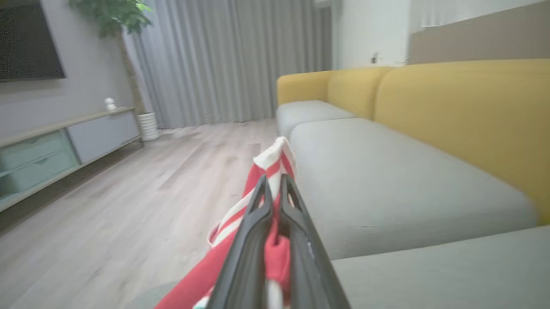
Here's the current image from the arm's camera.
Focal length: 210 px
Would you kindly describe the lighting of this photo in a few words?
Bright, slightly washed out
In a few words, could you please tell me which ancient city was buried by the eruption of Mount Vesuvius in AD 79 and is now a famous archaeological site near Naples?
Pompeii
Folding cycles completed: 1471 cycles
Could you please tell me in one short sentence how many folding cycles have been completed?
1471 folding cycles have been completed.
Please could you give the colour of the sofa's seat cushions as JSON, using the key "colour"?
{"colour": "grey"}
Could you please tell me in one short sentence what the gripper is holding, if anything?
The gripper is holding a piece of striped fabric.
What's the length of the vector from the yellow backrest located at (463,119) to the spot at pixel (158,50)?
3.77 metres.
